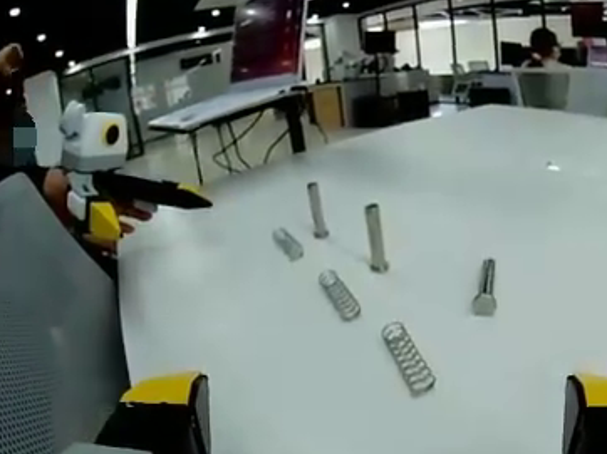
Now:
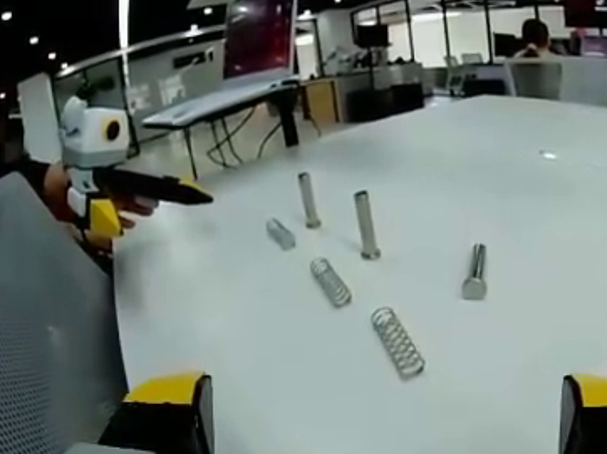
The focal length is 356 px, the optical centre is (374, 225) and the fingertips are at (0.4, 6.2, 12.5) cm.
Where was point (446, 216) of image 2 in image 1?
[453, 230]
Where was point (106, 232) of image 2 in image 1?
[107, 235]
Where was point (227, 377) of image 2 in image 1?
[231, 386]
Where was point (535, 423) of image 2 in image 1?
[541, 438]
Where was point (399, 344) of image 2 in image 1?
[410, 359]
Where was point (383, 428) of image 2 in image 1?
[391, 443]
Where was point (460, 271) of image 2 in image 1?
[470, 287]
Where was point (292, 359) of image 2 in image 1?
[299, 371]
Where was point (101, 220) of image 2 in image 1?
[101, 223]
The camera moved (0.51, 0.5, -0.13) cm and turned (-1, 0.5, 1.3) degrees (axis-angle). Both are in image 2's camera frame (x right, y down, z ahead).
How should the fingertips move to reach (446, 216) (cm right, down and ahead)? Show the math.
Match in image 1: (453, 230)
Lens distortion: small
With the camera's turn undone = (453, 230) rotated by (1, -0.5, -1.3) degrees = (450, 222)
Shift in y = 222 - 216 = 6 px, too small to triangulate
Depth ≈ 36.0 cm
Right of the camera ≈ 7.5 cm
Down from the camera ≈ -0.9 cm
From the fingertips = (right, down, depth) - fingertips = (7.5, -0.9, 36.0) - (0.4, 6.2, 12.5) = (7.1, -7.1, 23.5) cm
Would the fingertips close on that exact spot? no
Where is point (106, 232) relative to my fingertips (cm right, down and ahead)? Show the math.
Match in image 1: (107, 235)
Lens distortion: too large to triangulate
Depth ≈ 23.8 cm
Right of the camera ≈ -22.6 cm
Down from the camera ≈ 0.5 cm
From the fingertips = (right, down, depth) - fingertips = (-22.6, 0.5, 23.8) - (0.4, 6.2, 12.5) = (-23.0, -5.7, 11.3) cm
Would the fingertips close on that exact spot? no
